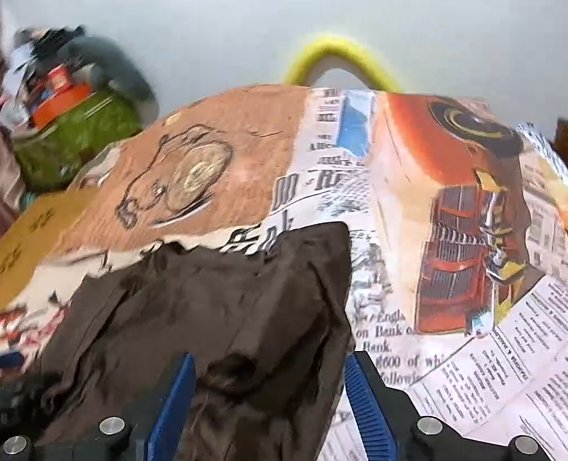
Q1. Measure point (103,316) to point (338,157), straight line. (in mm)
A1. approximately 335 millimetres

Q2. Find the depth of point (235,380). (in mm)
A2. approximately 176 millimetres

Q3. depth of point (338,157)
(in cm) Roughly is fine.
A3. approximately 44 centimetres

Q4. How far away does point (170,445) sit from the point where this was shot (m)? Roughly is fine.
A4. approximately 0.07 metres

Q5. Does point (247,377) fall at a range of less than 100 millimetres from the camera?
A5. no

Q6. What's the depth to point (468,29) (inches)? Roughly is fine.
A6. approximately 37 inches

